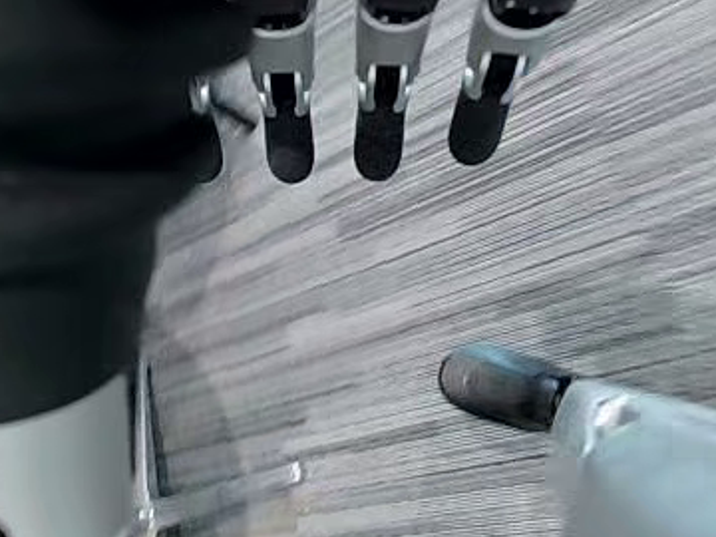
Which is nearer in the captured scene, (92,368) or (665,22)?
(92,368)

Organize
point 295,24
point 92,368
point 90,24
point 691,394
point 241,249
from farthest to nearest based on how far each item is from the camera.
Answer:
point 241,249 > point 691,394 > point 295,24 > point 92,368 > point 90,24

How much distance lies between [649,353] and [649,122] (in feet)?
0.68

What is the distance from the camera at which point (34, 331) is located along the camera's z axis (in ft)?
0.21

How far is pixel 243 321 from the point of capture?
29.93 inches

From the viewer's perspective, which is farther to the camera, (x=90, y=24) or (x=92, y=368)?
(x=92, y=368)

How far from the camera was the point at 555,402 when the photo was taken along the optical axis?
55.9 centimetres

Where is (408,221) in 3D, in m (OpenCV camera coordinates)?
(0.053, -0.050, 0.686)

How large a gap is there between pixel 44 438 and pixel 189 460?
74.7 centimetres

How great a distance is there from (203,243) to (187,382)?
7.26 inches

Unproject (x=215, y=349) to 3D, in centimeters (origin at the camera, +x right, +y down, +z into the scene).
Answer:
(-18.0, 10.3, 77.1)

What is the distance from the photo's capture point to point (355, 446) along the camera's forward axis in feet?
2.21

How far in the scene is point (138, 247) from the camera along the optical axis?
0.07 meters

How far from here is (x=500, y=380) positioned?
60.0 cm

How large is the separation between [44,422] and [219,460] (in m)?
0.72

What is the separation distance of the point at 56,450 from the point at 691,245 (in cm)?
60.0

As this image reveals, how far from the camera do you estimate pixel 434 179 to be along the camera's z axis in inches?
26.89

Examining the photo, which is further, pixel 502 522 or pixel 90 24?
pixel 502 522

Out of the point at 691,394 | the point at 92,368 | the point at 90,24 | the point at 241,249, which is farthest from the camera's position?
the point at 241,249

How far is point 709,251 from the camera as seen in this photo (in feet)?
1.89

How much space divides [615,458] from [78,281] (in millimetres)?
300

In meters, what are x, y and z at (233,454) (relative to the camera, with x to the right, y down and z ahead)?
(-0.151, 0.228, 0.740)

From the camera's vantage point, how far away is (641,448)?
1.000 feet
